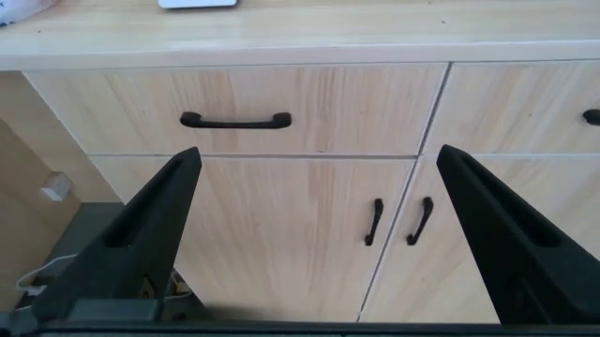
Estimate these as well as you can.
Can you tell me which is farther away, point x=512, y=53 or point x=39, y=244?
Point x=39, y=244.
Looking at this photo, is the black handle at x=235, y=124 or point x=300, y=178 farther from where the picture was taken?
Point x=300, y=178.
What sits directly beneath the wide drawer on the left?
A cabinet door
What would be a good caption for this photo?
A robot gripper's view of a pale wooden cabinet with black handles.
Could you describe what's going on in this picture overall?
A gripper with two dark fingers is facing a light wood-grain cabinet with drawers and doors fitted with black pulls. A pale countertop runs along the top, with a couple of partly visible items on it. To the lower left there is a shadowy gap with a white cable.
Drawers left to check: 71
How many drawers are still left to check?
There are 71 drawers left to check.
